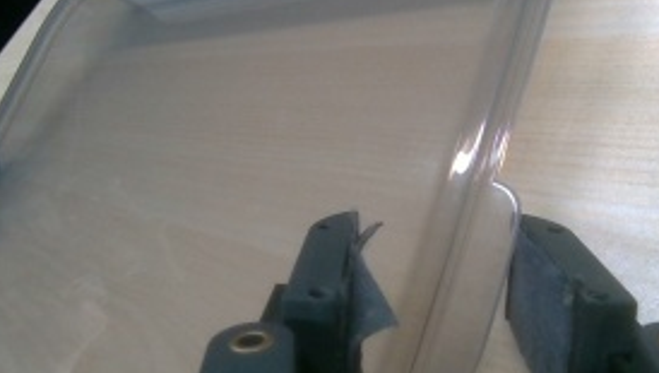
> Can you tell how much farther the camera is from point (x=179, y=338) than from point (x=612, y=251)? Measure in mm.
64mm
> Could you work out the distance between point (x=345, y=27) and point (x=424, y=102)? Measure in mm.
59mm
> which of point (x=424, y=102) and point (x=171, y=18) does the camera see from farther away
point (x=171, y=18)
> Please give distance of point (x=612, y=251) from point (x=171, y=18). Measure in mm.
261mm
> I'd like the distance from the camera to point (x=272, y=347). Measure in mm.
66mm
> Give me the depth of point (x=345, y=27). Measure in mm.
201mm
> What's the distance to point (x=429, y=198) from the camera position? Measure in mm.
129mm
> Checking: how far is point (x=179, y=338) from point (x=429, y=198)? Measure in mm.
96mm
